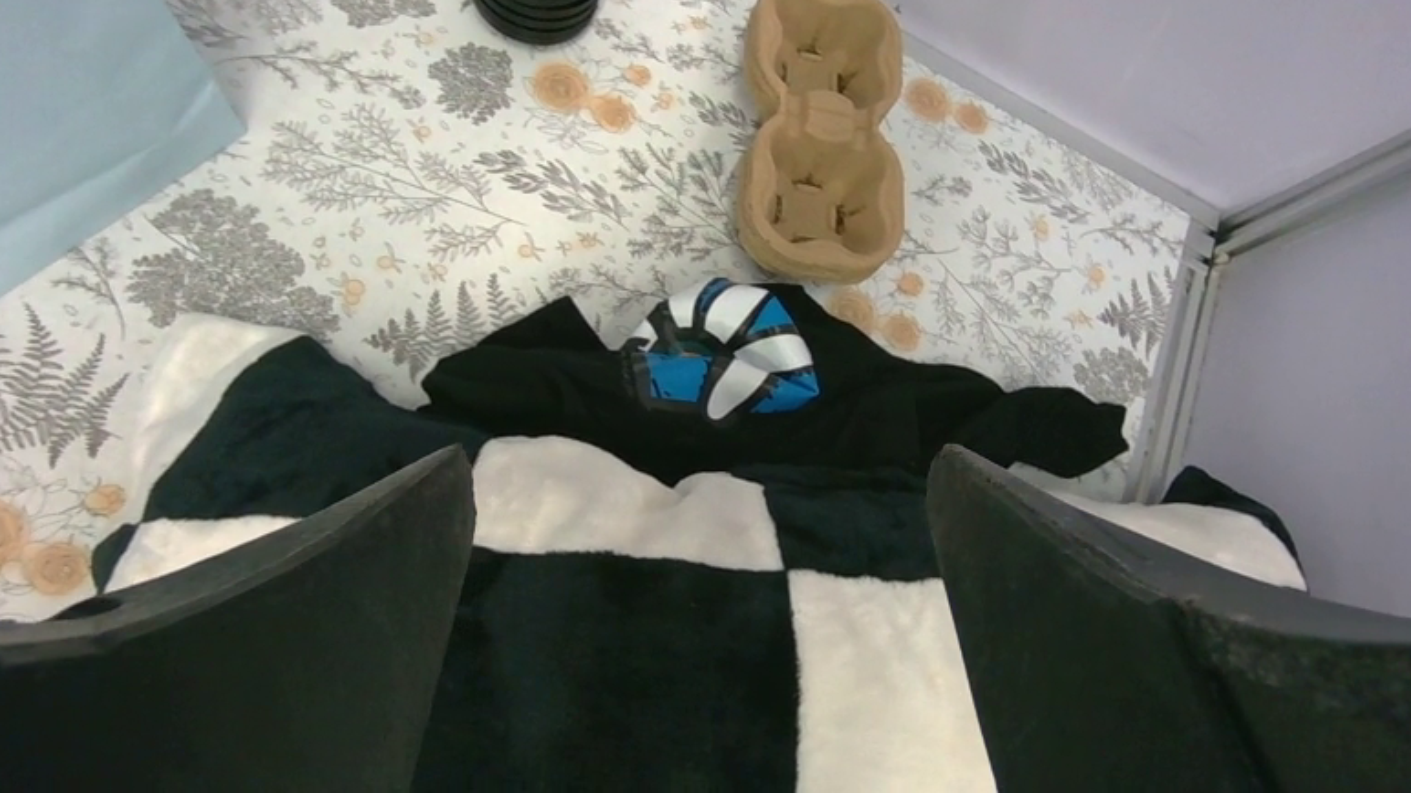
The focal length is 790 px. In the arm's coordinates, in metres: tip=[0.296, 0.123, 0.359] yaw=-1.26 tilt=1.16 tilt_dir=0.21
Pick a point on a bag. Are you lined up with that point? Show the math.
Bag: at (74, 106)
Spot straight below the gripper: (603, 531)
Offset right in the picture ≈ -0.259 m
Offset up in the picture ≈ 0.202 m
Picture right, in the arm's axes = (cos(yaw), sin(yaw)) = (cos(-1.26), sin(-1.26)) = (0.306, -0.952)
Picture up, in the arm's axes = (-sin(yaw), cos(yaw)) = (0.952, 0.306)
Move = offset right × picture right + offset up × picture up = -0.259 × (0.306, -0.952) + 0.202 × (0.952, 0.306) = (0.113, 0.308) m
Goal = tip + move = (0.296, 0.123) + (0.113, 0.308) = (0.409, 0.431) m
Length of the move = √(0.113² + 0.308²) = 0.328 m
Lined up (within 0.02 m)? 0.328 ≥ 0.02, so no
